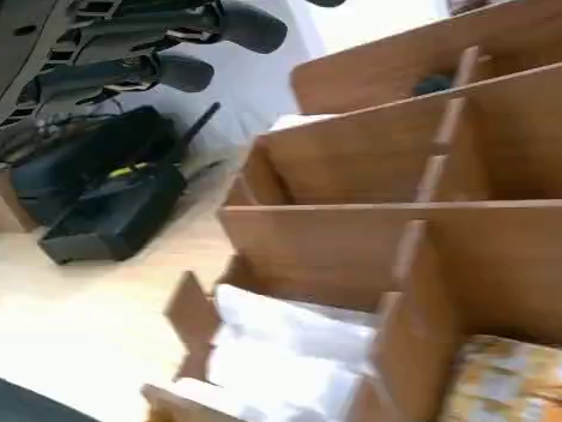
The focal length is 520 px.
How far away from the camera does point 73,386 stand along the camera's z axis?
1.191 feet

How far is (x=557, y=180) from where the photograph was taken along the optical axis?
0.18 m

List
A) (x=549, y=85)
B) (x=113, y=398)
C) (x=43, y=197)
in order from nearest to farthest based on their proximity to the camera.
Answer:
(x=549, y=85)
(x=113, y=398)
(x=43, y=197)

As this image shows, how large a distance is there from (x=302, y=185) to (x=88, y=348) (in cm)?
25.8

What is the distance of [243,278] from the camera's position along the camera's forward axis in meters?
0.24

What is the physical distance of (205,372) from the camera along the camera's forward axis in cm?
22.2

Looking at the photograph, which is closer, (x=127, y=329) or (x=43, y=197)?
(x=127, y=329)

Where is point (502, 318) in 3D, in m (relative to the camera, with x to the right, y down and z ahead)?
(0.071, 0.035, 0.167)

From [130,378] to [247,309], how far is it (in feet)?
0.56

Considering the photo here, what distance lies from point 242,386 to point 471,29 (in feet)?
0.53

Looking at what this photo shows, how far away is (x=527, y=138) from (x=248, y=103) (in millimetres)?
580

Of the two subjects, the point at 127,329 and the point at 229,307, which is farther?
the point at 127,329

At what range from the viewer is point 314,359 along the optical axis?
195 millimetres

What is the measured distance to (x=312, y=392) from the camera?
18.0 centimetres

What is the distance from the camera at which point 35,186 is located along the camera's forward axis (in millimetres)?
752

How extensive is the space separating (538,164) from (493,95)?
3.0 cm

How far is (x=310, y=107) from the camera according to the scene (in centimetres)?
26.4

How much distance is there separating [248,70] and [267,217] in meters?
0.53

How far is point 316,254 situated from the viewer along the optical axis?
8.12 inches

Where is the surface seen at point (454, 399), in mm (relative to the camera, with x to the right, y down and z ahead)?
(54, 59, 162)

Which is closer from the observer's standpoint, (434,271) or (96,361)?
(434,271)

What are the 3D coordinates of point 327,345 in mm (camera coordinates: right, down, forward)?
(17, 50, 190)

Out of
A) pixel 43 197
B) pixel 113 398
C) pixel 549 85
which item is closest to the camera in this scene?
pixel 549 85
